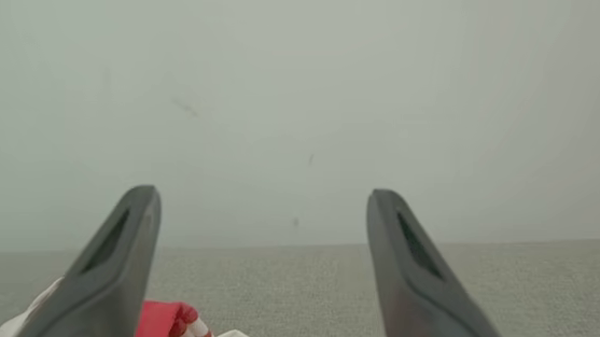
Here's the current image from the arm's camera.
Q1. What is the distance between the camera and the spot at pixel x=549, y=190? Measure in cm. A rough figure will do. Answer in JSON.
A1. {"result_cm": 68}

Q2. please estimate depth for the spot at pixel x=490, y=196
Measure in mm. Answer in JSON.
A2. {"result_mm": 691}

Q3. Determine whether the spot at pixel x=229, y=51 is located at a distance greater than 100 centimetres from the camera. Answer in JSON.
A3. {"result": false}

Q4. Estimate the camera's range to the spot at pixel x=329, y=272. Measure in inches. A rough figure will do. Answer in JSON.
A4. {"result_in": 17}

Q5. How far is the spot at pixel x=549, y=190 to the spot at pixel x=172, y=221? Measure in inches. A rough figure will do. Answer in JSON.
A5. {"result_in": 20}

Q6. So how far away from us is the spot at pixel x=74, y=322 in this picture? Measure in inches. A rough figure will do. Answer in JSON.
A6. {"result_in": 3}

